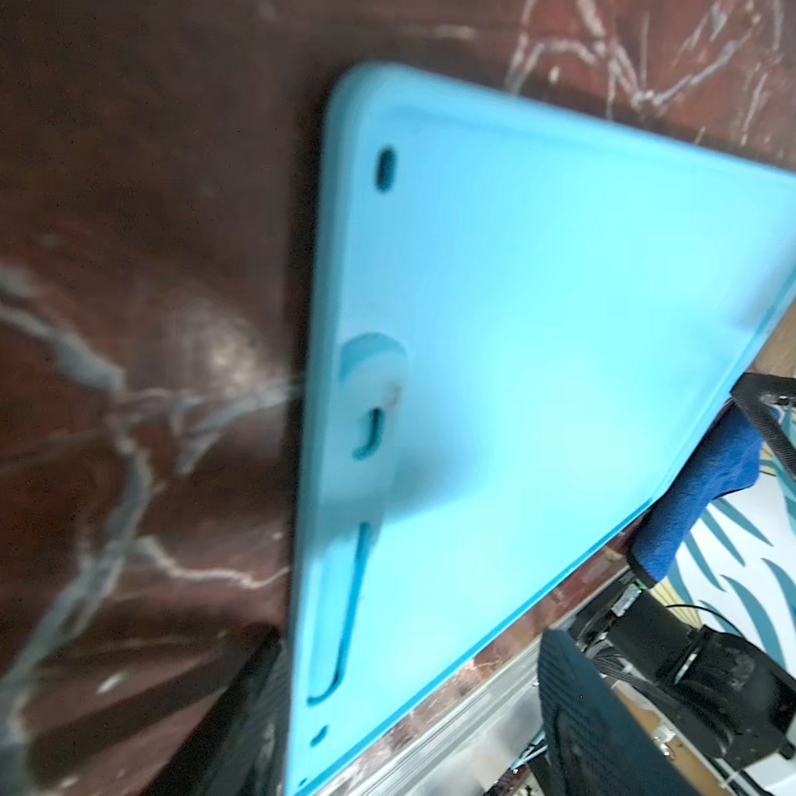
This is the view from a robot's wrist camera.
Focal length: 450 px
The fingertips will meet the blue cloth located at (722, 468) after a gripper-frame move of 23.2 cm to the right, 11.0 cm down and 21.5 cm forward.
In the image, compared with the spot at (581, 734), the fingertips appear higher.
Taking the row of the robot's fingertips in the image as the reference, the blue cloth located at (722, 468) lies above it.
